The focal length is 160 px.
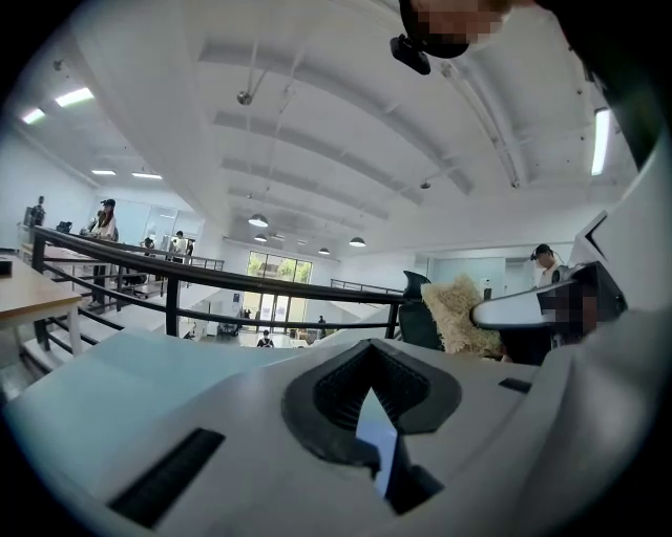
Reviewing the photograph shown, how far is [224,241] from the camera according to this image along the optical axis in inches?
245.48

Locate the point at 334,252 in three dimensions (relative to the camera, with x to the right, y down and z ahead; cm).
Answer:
(13.3, -40.1, 777.6)

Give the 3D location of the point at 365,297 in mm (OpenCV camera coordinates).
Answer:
(231, 252, 1034)

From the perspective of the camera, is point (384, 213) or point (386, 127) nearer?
point (386, 127)

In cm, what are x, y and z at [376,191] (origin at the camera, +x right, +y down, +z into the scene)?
(131.6, -203.4, 433.0)

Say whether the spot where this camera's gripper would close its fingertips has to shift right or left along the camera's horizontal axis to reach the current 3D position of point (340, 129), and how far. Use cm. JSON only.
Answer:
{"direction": "right", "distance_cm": 16.5}

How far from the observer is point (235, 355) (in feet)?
1.51

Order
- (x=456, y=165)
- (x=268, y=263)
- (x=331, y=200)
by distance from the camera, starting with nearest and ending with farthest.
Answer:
(x=456, y=165) → (x=331, y=200) → (x=268, y=263)

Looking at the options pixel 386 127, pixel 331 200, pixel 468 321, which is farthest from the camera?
pixel 331 200

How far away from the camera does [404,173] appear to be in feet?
11.05

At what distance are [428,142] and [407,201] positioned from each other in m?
2.36

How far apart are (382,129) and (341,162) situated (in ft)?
3.91

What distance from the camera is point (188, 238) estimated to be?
3967 mm

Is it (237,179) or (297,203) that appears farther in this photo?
(297,203)

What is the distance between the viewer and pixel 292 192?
4885mm

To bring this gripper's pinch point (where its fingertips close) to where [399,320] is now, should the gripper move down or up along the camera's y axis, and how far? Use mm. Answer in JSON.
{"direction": "down", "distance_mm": 269}

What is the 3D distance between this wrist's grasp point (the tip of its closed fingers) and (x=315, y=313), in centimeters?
850.3

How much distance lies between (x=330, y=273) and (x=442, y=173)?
622.9 cm

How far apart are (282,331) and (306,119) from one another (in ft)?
29.75

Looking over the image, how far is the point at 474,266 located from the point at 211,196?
28.094 feet

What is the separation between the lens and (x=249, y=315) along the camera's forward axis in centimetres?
693.7

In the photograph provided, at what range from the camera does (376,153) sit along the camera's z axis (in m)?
2.97

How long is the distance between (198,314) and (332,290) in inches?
29.76

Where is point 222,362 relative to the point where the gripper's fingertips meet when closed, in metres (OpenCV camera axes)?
(-0.361, 0.277, 0.284)

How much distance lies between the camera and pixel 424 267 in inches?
202.08

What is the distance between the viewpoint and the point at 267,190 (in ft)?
15.21

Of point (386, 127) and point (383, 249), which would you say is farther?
point (383, 249)
